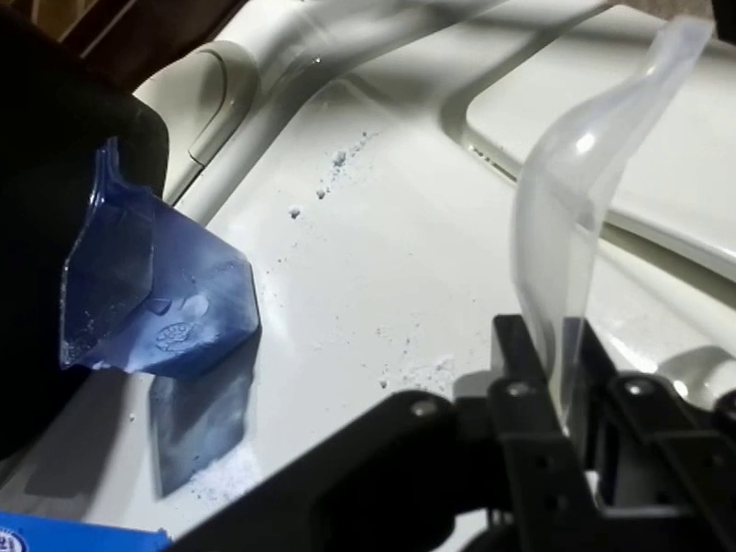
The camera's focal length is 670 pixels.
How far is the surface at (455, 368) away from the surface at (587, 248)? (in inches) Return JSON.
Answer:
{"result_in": 3.5}
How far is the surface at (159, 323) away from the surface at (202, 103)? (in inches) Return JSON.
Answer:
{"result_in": 7.9}
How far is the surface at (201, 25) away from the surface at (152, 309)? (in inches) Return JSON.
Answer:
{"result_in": 12.3}
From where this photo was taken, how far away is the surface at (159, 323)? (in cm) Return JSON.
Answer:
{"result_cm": 30.5}
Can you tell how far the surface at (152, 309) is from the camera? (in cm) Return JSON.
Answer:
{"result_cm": 29.6}
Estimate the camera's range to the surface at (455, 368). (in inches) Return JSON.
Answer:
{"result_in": 9.7}
